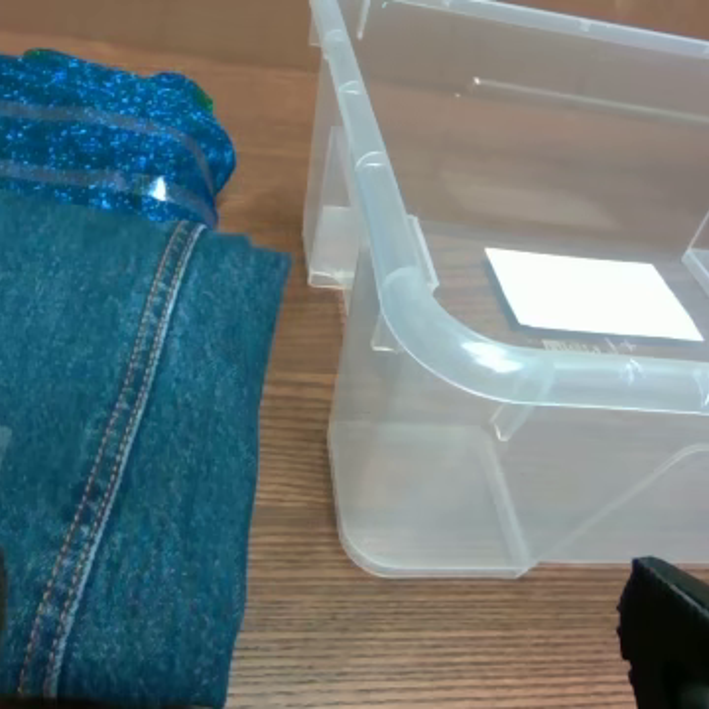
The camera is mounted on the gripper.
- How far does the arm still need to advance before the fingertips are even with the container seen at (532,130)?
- It's 12.8 inches.
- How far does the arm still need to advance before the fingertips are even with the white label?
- It's 11.7 inches.
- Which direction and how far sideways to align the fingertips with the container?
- I'd say 5.1 inches to the right.
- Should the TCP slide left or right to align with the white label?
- right
